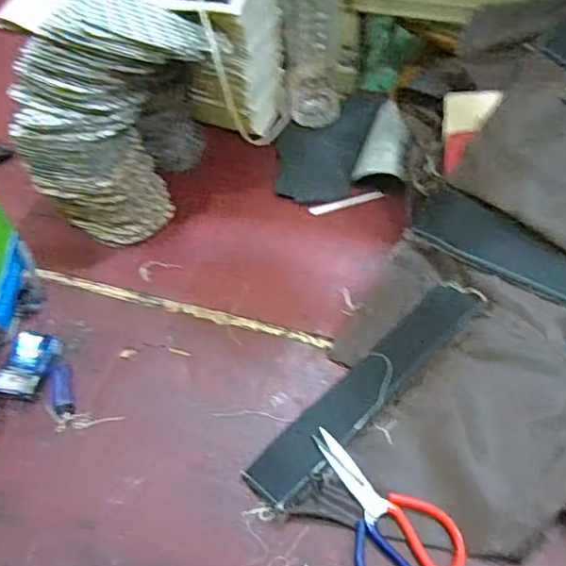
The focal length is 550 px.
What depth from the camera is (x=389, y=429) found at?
0.698 metres

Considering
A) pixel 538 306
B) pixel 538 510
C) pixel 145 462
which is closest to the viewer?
pixel 538 510

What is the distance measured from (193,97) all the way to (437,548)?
783mm

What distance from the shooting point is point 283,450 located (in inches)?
27.12

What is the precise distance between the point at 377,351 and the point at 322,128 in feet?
1.591

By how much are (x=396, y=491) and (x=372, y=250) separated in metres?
0.385

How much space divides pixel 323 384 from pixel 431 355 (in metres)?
0.157

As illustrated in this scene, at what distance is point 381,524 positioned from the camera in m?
0.634

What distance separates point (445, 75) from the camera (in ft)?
2.974

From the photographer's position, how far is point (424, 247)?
0.874 m

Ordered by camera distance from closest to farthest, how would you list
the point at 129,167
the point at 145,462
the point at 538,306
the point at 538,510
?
the point at 538,510 → the point at 145,462 → the point at 538,306 → the point at 129,167

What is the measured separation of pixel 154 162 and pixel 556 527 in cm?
79.1

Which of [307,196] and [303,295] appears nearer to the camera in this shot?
[303,295]

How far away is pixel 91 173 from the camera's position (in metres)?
0.861

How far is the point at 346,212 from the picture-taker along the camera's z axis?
94.7 cm

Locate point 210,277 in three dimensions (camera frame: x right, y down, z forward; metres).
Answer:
(-0.113, -0.003, 0.896)

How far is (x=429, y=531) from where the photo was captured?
0.626 m

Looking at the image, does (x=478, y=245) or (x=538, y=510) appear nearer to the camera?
(x=538, y=510)

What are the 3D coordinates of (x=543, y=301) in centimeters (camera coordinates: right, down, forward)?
(38.4, 3.0, 80.5)

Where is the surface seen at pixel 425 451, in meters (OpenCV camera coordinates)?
(0.182, 0.215, 0.675)

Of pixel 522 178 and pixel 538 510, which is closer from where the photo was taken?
pixel 538 510

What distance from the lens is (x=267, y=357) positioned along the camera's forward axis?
0.791 metres

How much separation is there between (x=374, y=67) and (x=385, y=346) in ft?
2.056
